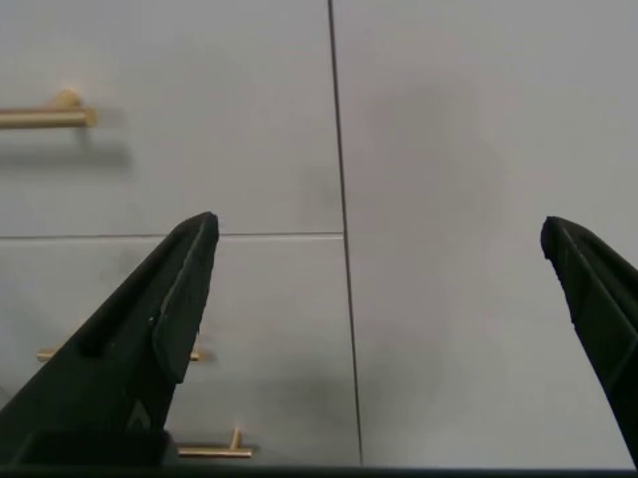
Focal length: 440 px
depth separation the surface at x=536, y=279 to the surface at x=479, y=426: 7.0 inches
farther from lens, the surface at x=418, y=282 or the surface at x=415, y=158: the surface at x=418, y=282
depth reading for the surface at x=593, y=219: 10.1 inches
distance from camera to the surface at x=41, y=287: 13.3 inches
